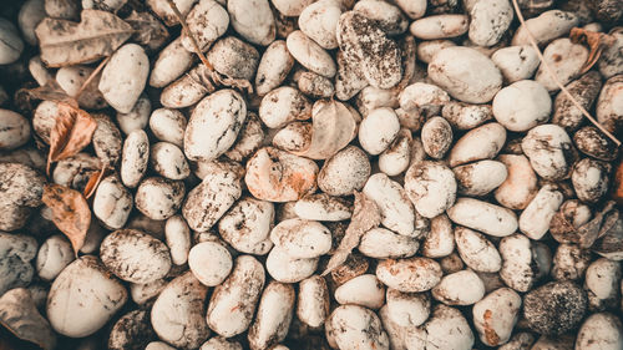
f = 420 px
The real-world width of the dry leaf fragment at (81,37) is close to three centimetres.
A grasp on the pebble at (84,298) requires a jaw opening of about four centimetres.
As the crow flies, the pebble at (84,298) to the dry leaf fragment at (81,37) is fourteen centimetres.
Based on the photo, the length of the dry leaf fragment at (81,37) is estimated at five centimetres.
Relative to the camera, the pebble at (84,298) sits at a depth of twenty-two centimetres.
